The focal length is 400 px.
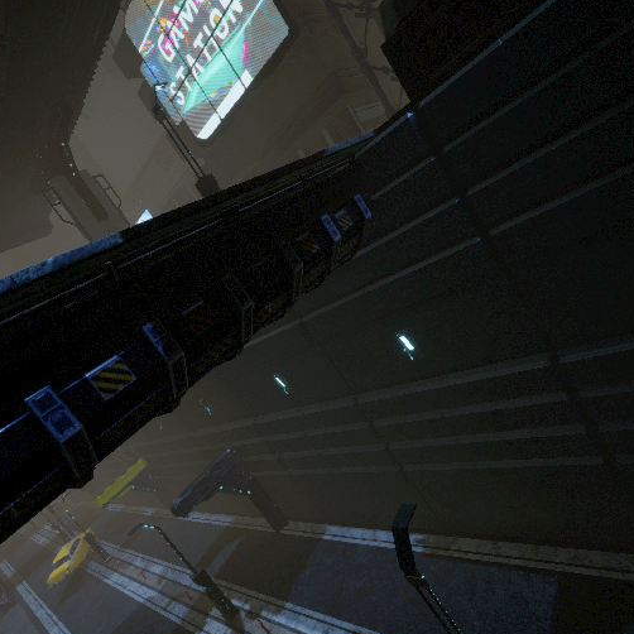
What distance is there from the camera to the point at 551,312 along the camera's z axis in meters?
8.46

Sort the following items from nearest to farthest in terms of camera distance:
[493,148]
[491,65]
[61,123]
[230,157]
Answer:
1. [491,65]
2. [493,148]
3. [61,123]
4. [230,157]

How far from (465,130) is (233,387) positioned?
1289 centimetres

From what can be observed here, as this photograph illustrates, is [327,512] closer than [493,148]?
No

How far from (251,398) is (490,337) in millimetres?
10136

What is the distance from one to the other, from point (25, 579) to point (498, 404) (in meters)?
45.3

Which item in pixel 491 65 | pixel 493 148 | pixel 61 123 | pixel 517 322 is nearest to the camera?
pixel 491 65

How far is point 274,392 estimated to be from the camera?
15408mm

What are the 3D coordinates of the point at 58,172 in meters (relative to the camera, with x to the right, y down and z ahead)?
(-14.52, -8.12, 22.71)

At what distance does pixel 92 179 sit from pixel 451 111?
22.2m

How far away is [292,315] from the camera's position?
40.9ft

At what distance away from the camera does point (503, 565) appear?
38.9 ft

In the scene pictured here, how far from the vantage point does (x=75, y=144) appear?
3961cm

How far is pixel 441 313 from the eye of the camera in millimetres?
9862

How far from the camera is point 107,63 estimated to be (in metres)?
33.5

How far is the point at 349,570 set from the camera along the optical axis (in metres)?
15.1

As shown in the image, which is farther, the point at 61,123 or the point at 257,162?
the point at 257,162

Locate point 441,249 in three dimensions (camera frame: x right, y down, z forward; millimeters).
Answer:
(2738, -1477, 8910)

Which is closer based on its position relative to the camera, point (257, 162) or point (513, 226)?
point (513, 226)

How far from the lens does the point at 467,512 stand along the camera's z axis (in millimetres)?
12945

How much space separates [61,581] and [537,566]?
31.0 metres

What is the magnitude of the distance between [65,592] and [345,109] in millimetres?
36198

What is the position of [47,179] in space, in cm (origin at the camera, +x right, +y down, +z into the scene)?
(-1549, -786, 2320)
